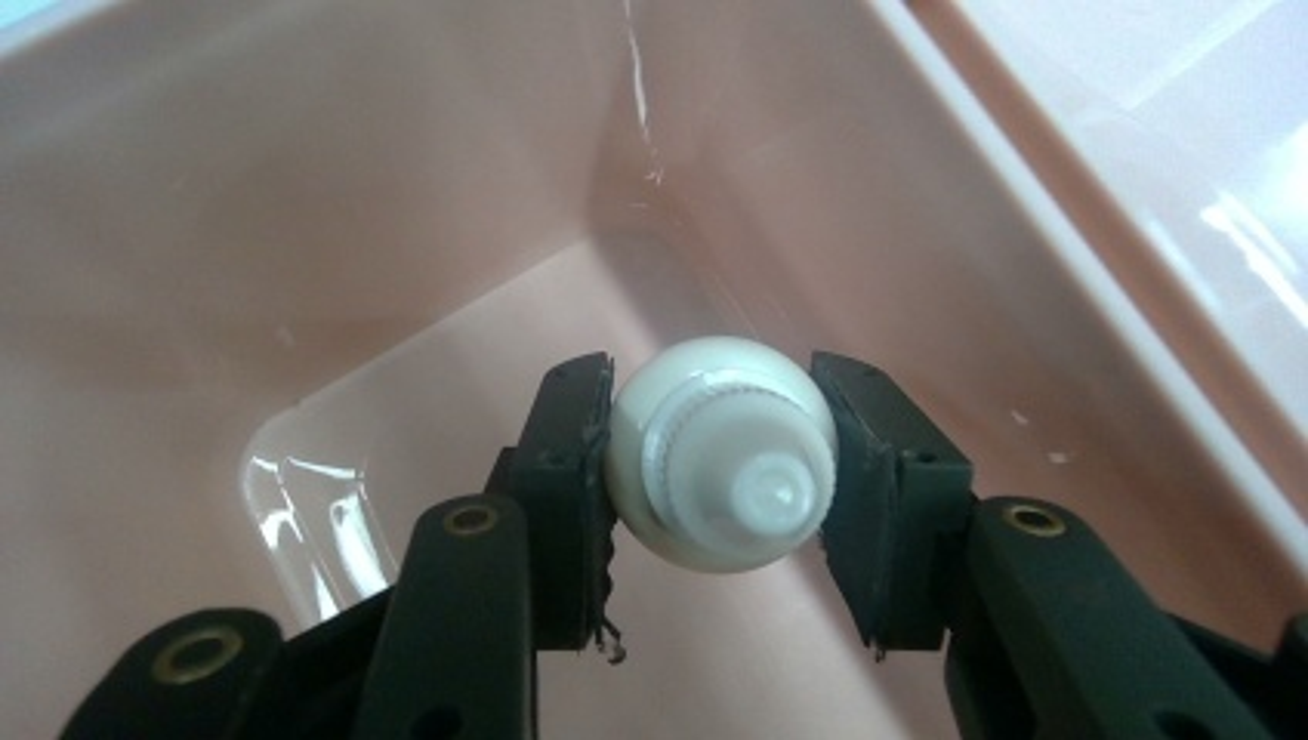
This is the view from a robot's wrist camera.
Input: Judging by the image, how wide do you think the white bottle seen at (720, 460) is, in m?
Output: 0.027 meters
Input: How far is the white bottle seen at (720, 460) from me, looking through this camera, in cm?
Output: 7.7 centimeters
